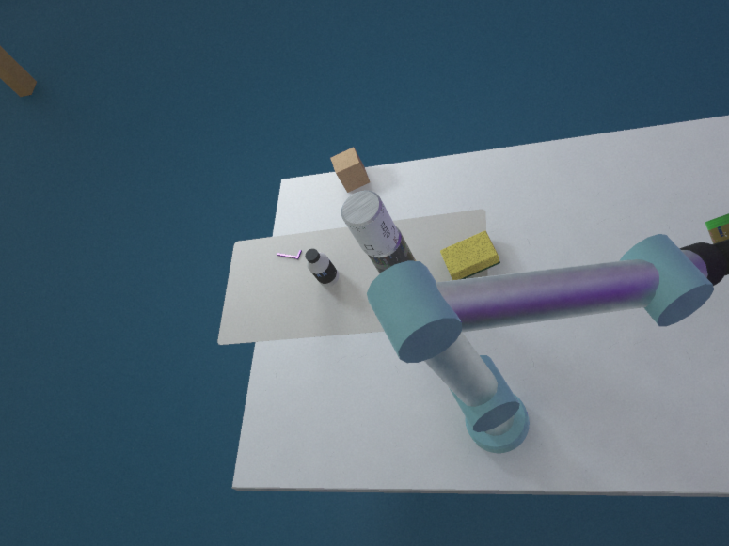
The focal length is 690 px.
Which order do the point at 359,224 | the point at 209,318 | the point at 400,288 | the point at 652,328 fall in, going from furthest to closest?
1. the point at 209,318
2. the point at 652,328
3. the point at 359,224
4. the point at 400,288

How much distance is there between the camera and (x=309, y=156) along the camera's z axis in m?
2.87

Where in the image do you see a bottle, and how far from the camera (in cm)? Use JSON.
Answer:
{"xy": [322, 268], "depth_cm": 150.8}

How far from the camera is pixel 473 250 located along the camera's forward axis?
1.45 metres

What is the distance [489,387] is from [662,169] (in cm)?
68.2

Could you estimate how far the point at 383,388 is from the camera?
1409 millimetres

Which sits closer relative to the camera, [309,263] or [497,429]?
[497,429]

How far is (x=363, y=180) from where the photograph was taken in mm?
1664

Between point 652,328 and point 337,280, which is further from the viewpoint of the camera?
point 337,280

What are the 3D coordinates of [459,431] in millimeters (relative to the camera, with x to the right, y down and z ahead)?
(180, 302, 1316)

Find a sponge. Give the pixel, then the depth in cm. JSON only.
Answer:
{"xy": [470, 256], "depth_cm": 144.7}

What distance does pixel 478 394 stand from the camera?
1064 mm

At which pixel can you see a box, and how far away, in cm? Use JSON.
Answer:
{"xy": [350, 169], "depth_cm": 162.0}

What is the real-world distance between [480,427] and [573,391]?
25.0 cm

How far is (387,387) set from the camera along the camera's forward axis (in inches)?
55.41

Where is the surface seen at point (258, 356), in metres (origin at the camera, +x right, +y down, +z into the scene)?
(-0.237, 0.186, 1.543)

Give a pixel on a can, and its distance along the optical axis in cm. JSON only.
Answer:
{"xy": [370, 223], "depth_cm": 116.3}

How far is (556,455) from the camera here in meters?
1.24

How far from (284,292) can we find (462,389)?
670mm

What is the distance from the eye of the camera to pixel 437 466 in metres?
1.30

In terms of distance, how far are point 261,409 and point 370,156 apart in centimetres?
150.8
